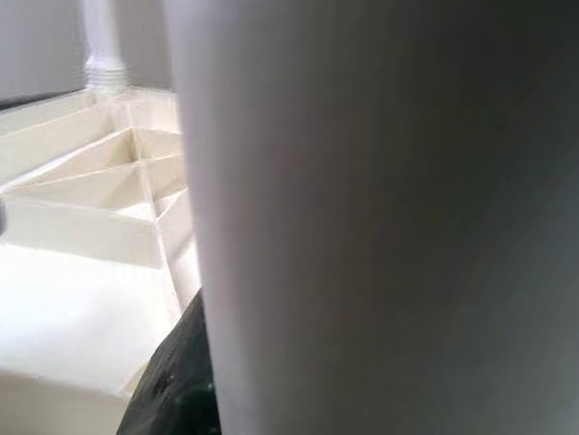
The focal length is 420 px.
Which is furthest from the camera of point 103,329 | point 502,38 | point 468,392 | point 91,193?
point 91,193

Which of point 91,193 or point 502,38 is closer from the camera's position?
point 502,38

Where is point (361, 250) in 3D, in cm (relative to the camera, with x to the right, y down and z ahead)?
(0.8, 0.4, 4.9)

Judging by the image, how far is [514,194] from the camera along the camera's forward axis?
0.138ft

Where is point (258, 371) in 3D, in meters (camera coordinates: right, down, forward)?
(-0.005, 0.023, 0.063)

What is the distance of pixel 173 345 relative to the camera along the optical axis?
73mm

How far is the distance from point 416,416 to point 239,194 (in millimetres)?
43

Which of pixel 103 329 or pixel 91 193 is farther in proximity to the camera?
pixel 91 193

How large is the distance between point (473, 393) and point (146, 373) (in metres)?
0.054

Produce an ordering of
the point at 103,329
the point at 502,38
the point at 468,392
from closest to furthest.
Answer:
the point at 502,38, the point at 468,392, the point at 103,329

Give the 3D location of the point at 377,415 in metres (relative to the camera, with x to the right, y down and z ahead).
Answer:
(0.013, 0.030, 0.062)

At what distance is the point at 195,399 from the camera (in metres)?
0.065

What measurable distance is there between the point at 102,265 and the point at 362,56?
23.6cm

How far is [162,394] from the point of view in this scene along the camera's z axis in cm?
6.5

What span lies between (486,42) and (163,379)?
2.52 inches

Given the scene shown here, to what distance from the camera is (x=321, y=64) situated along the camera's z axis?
0.131 feet

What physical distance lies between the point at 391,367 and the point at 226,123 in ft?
0.126

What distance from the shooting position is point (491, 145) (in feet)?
0.133

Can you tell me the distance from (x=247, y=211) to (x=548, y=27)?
0.033 m

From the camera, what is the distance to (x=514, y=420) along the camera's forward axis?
6.3 centimetres

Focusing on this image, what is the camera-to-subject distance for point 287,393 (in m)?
0.063

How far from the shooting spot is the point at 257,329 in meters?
0.060

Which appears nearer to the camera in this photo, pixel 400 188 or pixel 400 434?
pixel 400 188
